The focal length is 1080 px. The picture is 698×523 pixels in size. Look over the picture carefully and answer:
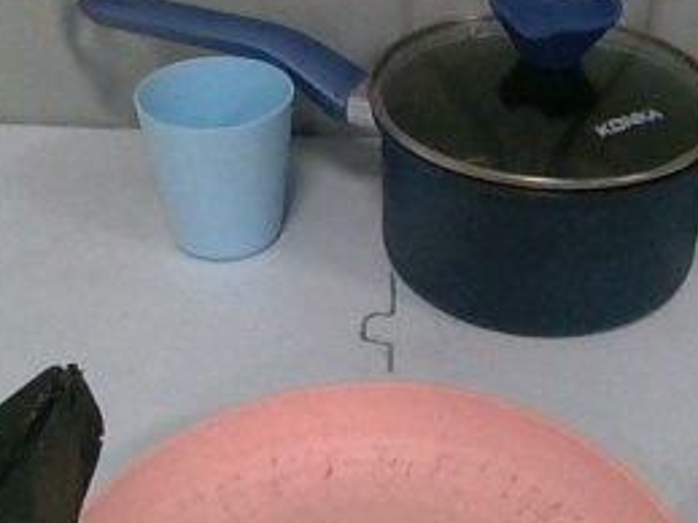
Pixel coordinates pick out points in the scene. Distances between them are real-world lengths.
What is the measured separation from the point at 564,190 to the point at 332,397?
0.128 meters

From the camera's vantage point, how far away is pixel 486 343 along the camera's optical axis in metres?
0.507

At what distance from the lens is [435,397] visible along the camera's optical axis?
1.426 feet

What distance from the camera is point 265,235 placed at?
56.1cm

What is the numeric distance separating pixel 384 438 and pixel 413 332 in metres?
0.088

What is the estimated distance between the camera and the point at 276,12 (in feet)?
1.921

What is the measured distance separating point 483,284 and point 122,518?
188 mm

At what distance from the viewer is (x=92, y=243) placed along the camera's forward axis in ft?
1.876

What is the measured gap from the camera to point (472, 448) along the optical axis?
42.7cm

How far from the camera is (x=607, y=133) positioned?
46.8cm

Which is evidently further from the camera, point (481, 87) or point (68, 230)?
point (68, 230)

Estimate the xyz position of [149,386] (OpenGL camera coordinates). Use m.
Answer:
(-0.087, -0.054, -0.489)

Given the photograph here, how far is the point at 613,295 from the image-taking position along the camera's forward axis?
1.617 ft

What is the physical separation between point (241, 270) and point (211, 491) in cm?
15.9

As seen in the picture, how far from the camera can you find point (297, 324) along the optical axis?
1.709 feet

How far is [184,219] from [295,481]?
0.170 meters

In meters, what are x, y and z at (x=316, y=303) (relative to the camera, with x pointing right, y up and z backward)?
(-0.015, -0.019, -0.533)

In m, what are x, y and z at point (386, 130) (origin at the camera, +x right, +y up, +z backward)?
(0.017, 0.060, -0.488)

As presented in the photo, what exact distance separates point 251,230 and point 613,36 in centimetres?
21.1
